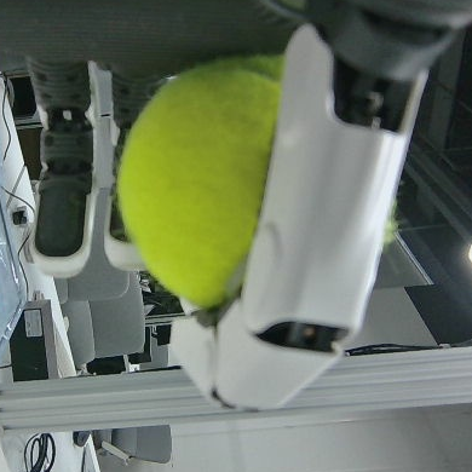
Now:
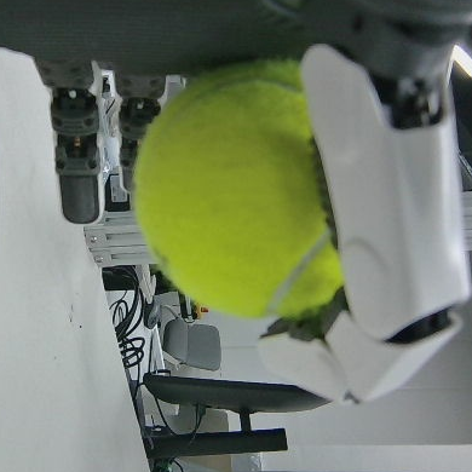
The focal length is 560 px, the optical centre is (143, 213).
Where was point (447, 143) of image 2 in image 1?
moved
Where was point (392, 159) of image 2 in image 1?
moved
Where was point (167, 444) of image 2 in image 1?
out of view
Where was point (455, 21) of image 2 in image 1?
on the gripper
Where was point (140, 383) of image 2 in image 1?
out of view
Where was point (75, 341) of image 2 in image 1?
out of view
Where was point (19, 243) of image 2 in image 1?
out of view
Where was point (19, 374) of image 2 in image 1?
out of view
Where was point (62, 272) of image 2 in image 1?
out of view
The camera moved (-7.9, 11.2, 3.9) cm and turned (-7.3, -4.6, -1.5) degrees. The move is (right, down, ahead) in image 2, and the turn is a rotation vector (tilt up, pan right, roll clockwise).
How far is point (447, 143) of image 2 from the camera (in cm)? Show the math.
Match in image 1: it moved, so can't triangulate
Depth by eye ≈ 7.9 cm
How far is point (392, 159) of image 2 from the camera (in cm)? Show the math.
Match in image 1: it moved, so can't triangulate
Depth by eye ≈ 7.9 cm
